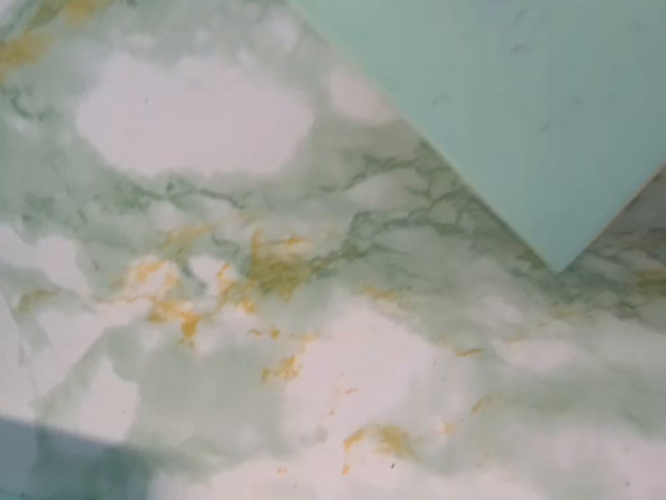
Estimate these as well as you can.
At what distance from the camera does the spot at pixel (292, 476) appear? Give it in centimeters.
18.9
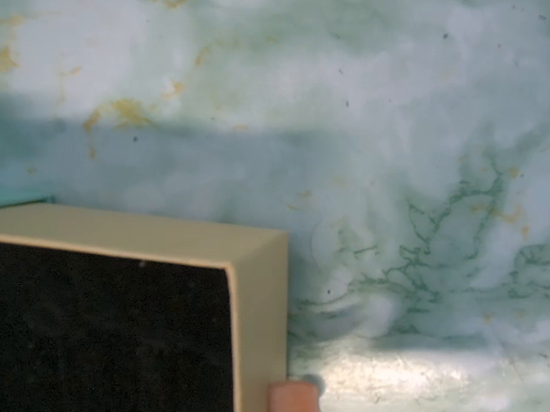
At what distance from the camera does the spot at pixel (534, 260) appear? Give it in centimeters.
8.9
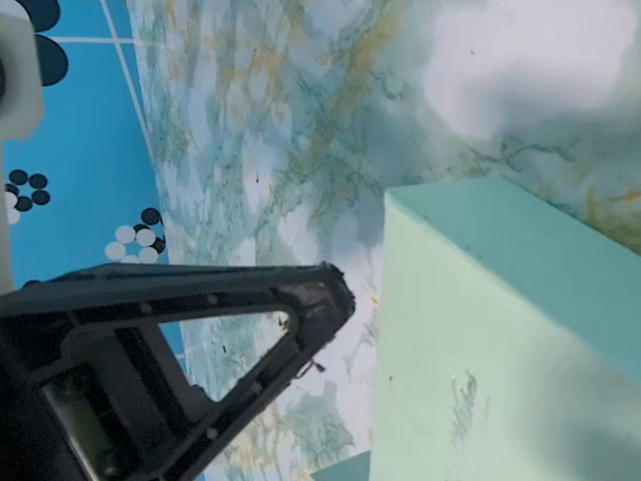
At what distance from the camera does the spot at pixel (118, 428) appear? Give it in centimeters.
18.6
